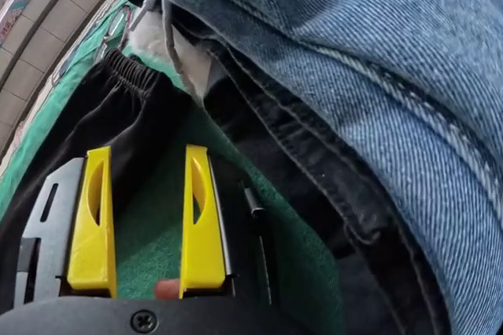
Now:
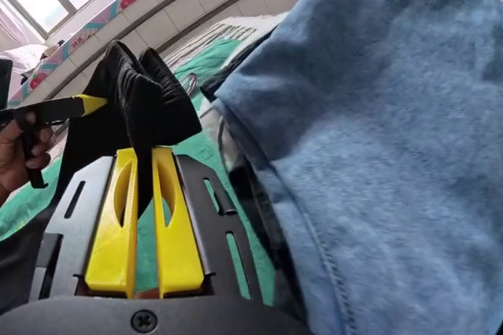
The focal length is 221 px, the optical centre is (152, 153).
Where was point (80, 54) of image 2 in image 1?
[13, 40]
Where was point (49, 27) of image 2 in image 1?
out of view
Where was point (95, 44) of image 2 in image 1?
[26, 24]
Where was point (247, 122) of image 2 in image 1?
out of view
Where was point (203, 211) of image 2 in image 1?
moved
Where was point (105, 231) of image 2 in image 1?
moved
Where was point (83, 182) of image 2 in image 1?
moved
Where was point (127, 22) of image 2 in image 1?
out of view
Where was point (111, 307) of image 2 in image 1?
on the gripper
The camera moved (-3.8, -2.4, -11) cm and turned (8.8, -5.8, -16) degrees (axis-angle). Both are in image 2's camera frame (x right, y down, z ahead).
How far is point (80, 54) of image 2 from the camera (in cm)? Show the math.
Match in image 1: (13, 40)
Lens distortion: too large to triangulate
Estimated depth ≈ 132.5 cm
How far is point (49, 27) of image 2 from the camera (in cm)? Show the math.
Match in image 1: out of view, so can't triangulate
Estimated depth ≈ 303.8 cm
